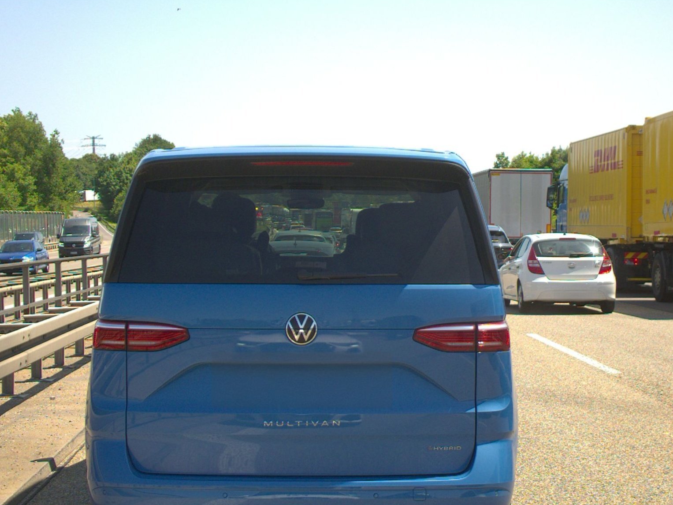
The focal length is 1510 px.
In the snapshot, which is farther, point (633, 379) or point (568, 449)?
point (633, 379)

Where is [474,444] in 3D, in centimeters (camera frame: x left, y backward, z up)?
(-57, -618, -78)

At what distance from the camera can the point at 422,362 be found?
613 centimetres

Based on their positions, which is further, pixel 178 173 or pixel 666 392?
pixel 666 392

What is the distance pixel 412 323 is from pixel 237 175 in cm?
94

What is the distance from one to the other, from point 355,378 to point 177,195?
1.05 m

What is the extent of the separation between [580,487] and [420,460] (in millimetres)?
3078

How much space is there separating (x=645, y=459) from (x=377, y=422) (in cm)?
436

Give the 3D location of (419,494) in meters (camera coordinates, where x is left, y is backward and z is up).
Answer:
(-0.33, -6.05, -0.96)

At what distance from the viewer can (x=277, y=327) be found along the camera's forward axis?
611 cm

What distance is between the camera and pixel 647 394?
14019 millimetres

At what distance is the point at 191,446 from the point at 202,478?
14 centimetres

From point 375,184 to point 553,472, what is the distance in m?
3.77

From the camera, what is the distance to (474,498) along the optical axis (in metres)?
6.12

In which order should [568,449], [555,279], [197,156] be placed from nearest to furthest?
1. [197,156]
2. [568,449]
3. [555,279]

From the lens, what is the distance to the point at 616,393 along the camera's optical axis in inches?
552

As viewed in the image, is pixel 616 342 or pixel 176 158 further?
pixel 616 342

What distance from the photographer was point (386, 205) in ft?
20.3

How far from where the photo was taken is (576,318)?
2587 centimetres

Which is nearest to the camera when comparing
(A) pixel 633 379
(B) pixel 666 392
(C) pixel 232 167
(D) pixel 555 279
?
(C) pixel 232 167

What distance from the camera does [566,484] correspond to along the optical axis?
29.8 feet

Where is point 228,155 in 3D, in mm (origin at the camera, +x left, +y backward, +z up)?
(453, -6322, 405)

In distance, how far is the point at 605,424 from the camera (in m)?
11.8
